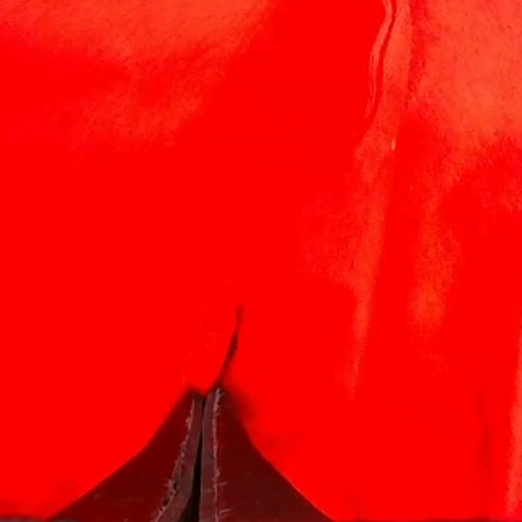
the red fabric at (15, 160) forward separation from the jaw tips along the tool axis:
4.5 centimeters
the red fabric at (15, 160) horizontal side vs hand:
left
